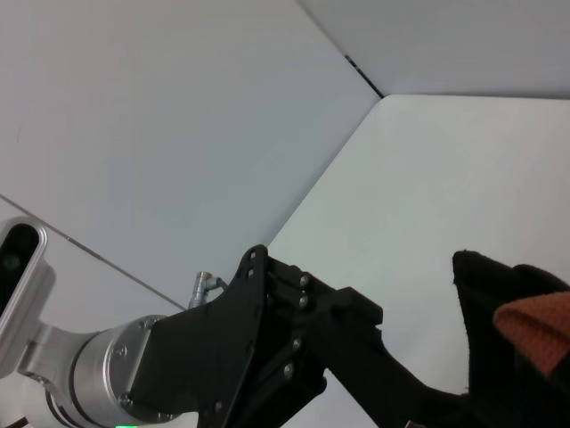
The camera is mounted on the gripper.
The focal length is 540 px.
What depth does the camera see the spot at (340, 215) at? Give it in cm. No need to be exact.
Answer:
65 centimeters.
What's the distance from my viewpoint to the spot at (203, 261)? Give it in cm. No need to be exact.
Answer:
71 centimeters.
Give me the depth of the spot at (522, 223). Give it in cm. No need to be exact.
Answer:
45 centimeters.
